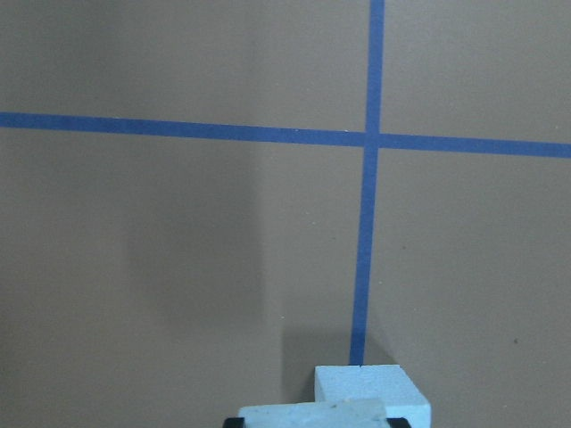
How far is the resting block at (380,391) from me, looking through this camera? Reply in plain English. The resting block at (380,391) is at a depth of 23.7 cm.
How far away does pixel (314,223) sit from the point where this was shot? Reply in plain English. The image puts pixel (314,223) at a depth of 26.5 cm.
Estimate the distance between the camera and pixel (508,258). Reply in plain English. Along the camera's viewing axis, pixel (508,258) is 27.2 cm out.
Which one is more distant from the lens: pixel (103,381) or the held block at (313,414)? Reply in plain English. When pixel (103,381) and the held block at (313,414) are compared by camera distance, the farther is pixel (103,381).
Find the real distance, not the image one, between the resting block at (380,391) and the held block at (313,414). Reply in plain English. Between the resting block at (380,391) and the held block at (313,414), the distance is 8.9 cm.
Range to pixel (352,342)? Reply in plain English. Measured from the camera, pixel (352,342) is 26.9 cm away.
If I drew a straight line from pixel (219,162) to pixel (11,396), how long would it be? Reply in plain English. Taking depth into account, pixel (219,162) and pixel (11,396) are 19.8 cm apart.
